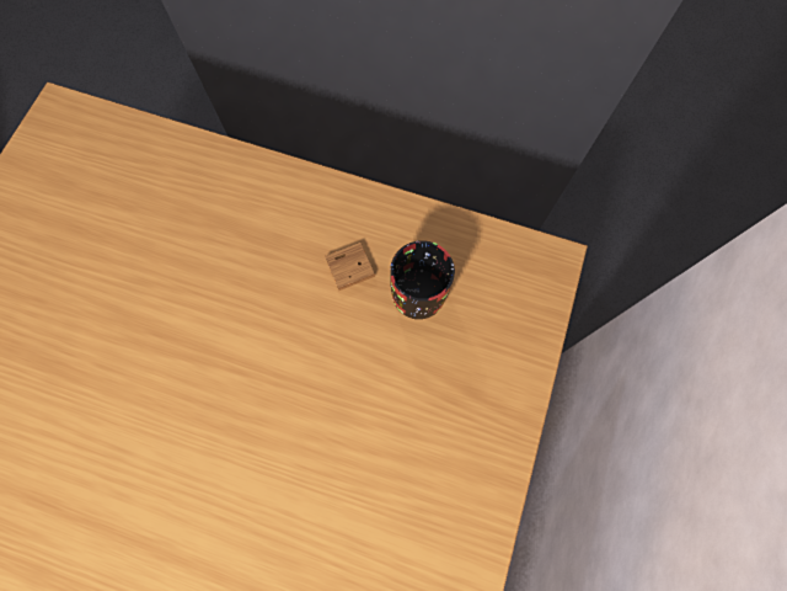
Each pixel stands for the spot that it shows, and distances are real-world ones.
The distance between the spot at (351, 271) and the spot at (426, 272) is 4.6 inches.
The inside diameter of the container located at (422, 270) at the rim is 3.2 inches.
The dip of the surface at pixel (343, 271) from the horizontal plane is 1 deg.
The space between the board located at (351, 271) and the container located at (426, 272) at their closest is 1.3 inches.
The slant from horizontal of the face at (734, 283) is 90 deg.
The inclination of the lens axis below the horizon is 72 deg.
